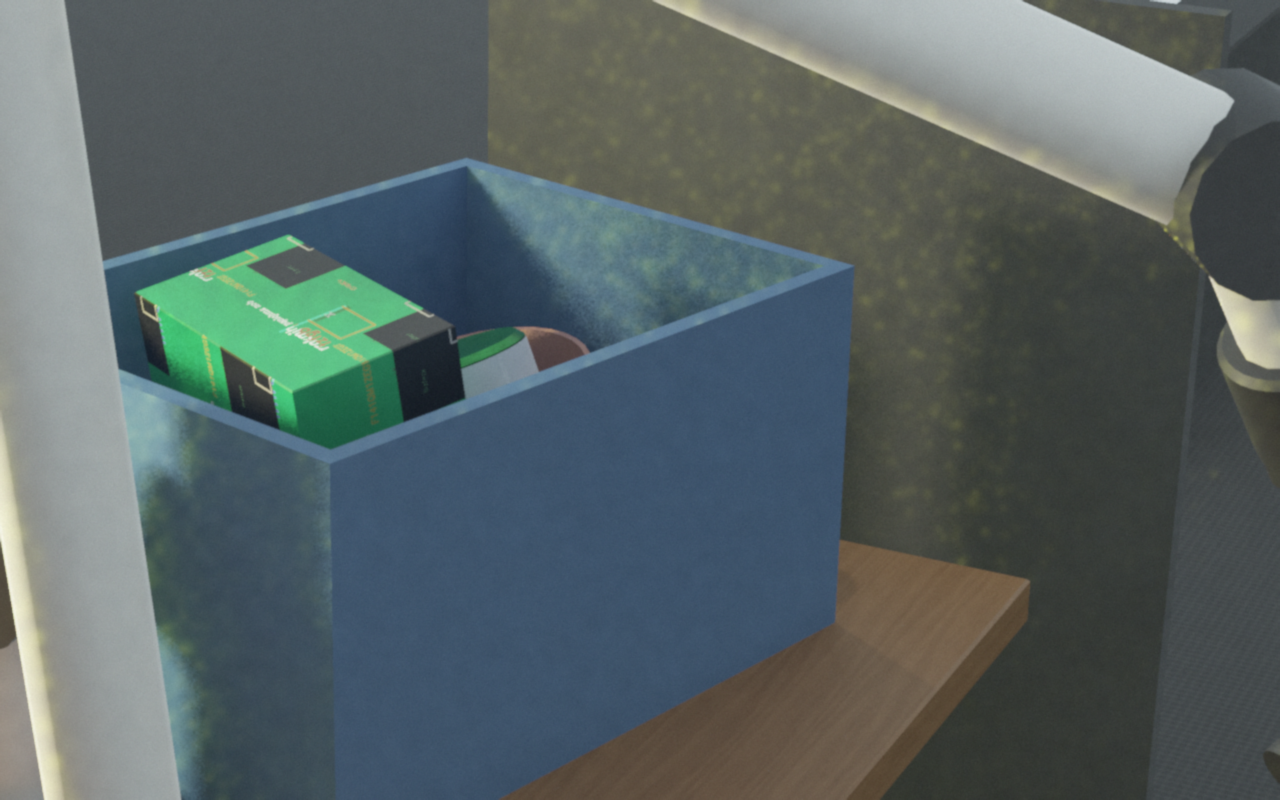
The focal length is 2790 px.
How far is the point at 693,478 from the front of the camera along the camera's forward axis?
4.879 ft

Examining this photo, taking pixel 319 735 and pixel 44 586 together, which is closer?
pixel 44 586

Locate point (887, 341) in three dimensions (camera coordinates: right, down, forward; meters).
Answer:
(0.181, -0.043, 2.042)

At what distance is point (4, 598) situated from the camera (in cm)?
127.5

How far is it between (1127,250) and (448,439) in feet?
2.485

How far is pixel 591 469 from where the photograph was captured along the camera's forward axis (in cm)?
141.7

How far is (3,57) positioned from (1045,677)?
4.135ft

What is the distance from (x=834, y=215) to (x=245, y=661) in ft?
2.623

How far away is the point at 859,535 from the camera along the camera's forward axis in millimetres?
2104

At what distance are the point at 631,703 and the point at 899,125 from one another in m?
0.633

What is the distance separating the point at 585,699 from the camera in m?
1.464

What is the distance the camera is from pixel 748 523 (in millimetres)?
1538

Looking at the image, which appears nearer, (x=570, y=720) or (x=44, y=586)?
(x=44, y=586)

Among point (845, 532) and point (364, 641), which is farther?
point (845, 532)

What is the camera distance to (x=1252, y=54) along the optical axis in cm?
386.1

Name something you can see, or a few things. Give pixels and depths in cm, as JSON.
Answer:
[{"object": "box", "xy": [299, 344], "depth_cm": 141.9}]

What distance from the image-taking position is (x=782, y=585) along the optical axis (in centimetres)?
158.0

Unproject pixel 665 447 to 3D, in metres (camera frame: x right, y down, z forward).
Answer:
(0.013, 0.025, 1.461)
